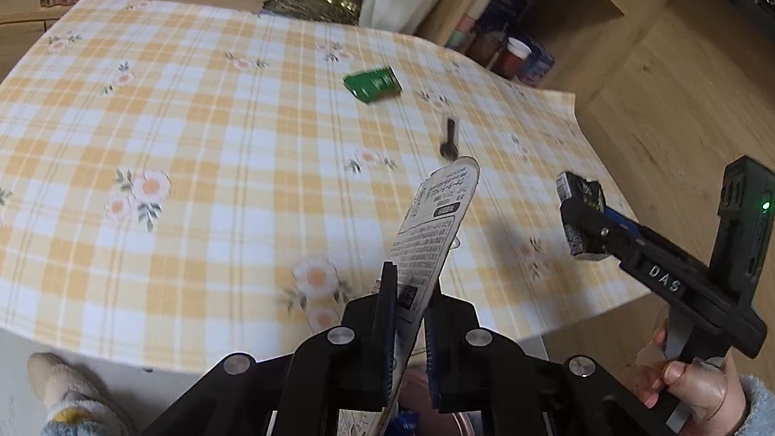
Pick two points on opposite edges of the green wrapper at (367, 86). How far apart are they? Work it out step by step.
Physical size ≈ 6.8 cm
Opposite edges: (349, 90), (397, 81)
Apparent size = sqrt((397 - 349)^2 + (90 - 81)^2) = 49 px
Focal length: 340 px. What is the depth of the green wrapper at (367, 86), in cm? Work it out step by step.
Depth = focal length * physical size / apparent size = 340 * 6.8 / 49 = 47.2 cm
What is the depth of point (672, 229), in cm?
64.3
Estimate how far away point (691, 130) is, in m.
0.62
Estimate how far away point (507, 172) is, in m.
0.52
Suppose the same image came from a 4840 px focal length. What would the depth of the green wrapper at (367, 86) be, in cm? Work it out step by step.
Depth = focal length * physical size / apparent size = 4840 * 6.8 / 49 = 671.7 cm
